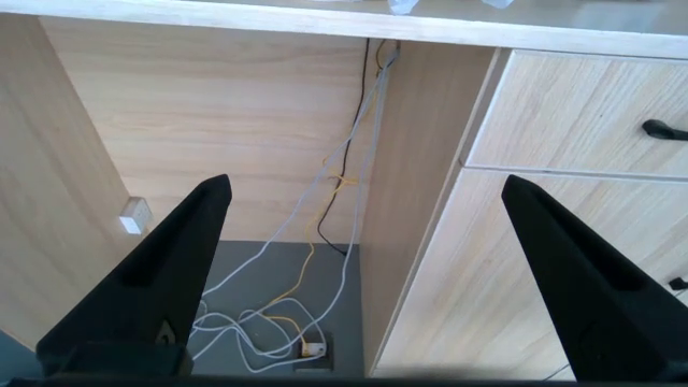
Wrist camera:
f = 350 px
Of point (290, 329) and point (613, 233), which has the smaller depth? point (613, 233)
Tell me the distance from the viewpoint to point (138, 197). ~109.6 cm
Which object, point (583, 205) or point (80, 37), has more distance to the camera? point (80, 37)
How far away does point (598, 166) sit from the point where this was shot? ~36.4 cm
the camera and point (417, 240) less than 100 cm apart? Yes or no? yes
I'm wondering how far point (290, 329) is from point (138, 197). ~61.6 cm
